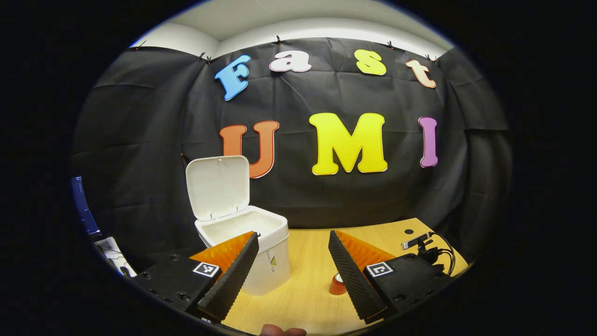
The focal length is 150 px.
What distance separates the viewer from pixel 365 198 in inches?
25.23

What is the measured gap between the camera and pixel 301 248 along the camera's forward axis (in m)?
0.572

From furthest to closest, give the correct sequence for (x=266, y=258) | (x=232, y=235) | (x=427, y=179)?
(x=427, y=179)
(x=232, y=235)
(x=266, y=258)

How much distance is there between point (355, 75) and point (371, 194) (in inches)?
26.35

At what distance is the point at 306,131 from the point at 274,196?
376 mm

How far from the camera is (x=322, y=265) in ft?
1.469

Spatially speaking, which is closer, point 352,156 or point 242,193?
point 242,193

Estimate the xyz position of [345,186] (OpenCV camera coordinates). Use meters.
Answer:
(0.210, 0.079, 0.648)

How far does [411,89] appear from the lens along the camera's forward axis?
0.484 m

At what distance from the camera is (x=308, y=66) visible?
572 millimetres

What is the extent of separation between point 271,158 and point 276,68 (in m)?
0.548

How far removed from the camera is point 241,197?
0.424 meters

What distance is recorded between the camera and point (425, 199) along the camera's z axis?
58.5cm

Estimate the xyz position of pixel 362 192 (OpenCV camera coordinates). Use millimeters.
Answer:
(292, 110, 639)

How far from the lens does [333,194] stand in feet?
2.172

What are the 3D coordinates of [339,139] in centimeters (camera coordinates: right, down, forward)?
(17.6, -15.7, 61.9)

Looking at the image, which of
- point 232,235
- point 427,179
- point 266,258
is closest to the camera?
point 266,258

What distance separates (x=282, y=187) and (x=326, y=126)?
1.225 feet

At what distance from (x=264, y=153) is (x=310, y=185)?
10.63 inches

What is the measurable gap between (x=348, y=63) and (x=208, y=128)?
0.856 m

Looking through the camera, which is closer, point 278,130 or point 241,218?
point 241,218

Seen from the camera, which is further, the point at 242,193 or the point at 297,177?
the point at 297,177

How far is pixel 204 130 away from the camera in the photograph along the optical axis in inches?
27.59
